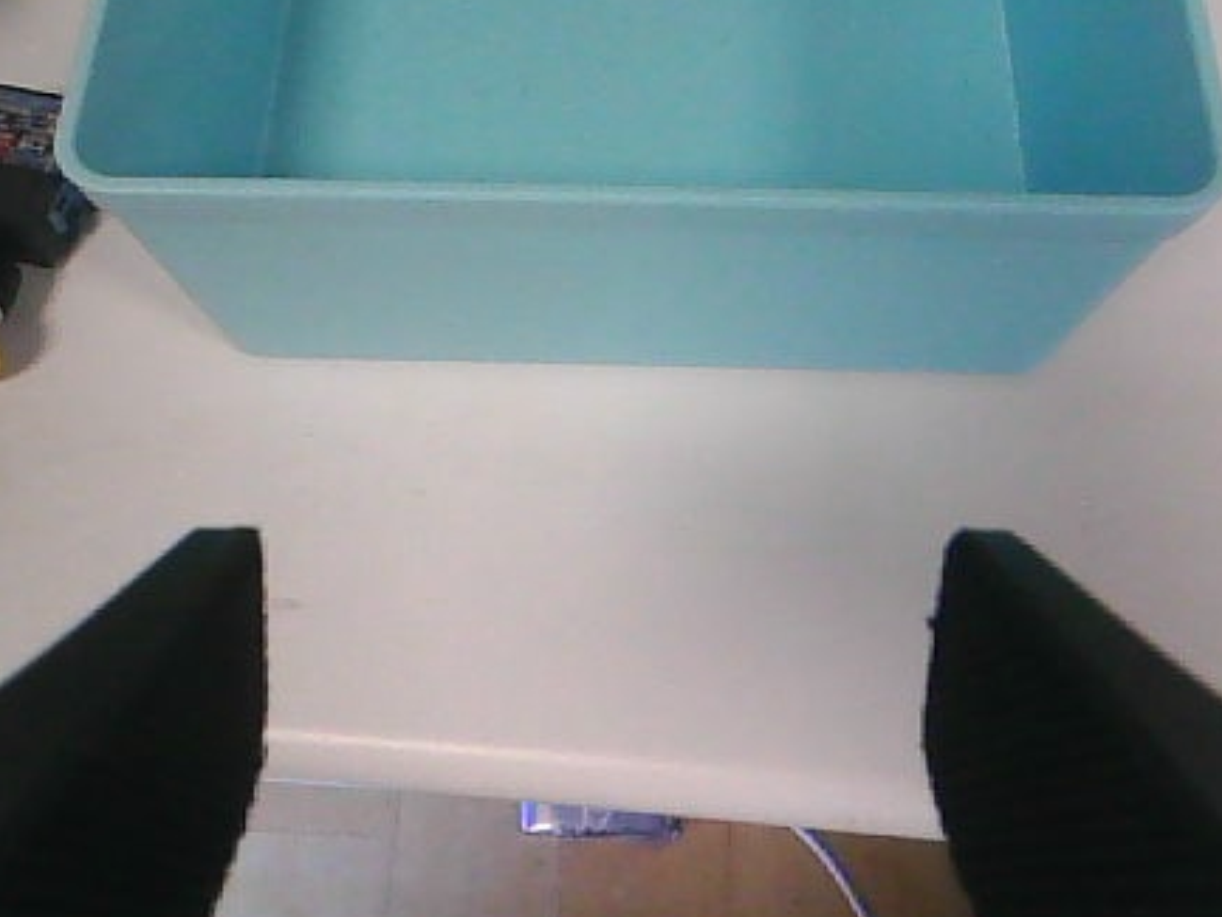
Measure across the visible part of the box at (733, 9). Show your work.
Actual span ≈ 23.0 cm
Endpoints: (100, 9), (1198, 9)
Span in pixels = 1198 - 100 = 1098 px
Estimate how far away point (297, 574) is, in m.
0.342
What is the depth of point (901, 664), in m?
0.332
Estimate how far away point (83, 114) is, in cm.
28.4
